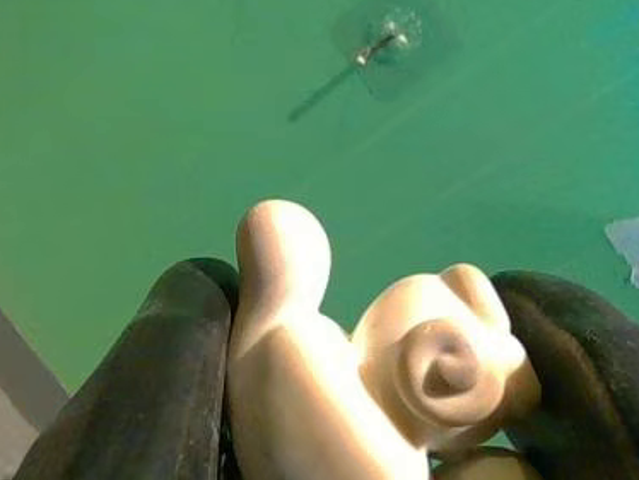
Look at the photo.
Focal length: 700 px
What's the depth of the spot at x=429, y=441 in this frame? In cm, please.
Around 7.5 cm
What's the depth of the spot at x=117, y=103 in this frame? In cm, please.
Around 40.0 cm
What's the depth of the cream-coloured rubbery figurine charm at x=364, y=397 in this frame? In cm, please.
Around 7.4 cm
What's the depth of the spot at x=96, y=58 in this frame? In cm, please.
Around 39.4 cm
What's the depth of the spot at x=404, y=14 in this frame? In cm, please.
Around 35.1 cm
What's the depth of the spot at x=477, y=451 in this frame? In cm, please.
Around 7.9 cm
